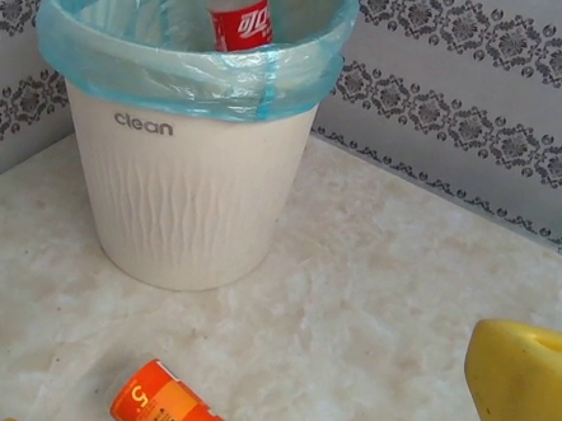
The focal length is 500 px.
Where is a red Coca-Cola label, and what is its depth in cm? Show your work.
Pixel: (242, 29)
Edge pixels: (215, 34), (269, 20)
Apparent size = √((269 - 215)² + (34 - 20)²) = 56 px
Physical size ≈ 5.1 cm
Distance = focal length × physical size / apparent size = 500 × 5.1 / 56 = 45.5 cm
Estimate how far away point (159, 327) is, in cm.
50.7
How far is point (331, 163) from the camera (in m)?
0.730
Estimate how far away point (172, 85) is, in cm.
34.5
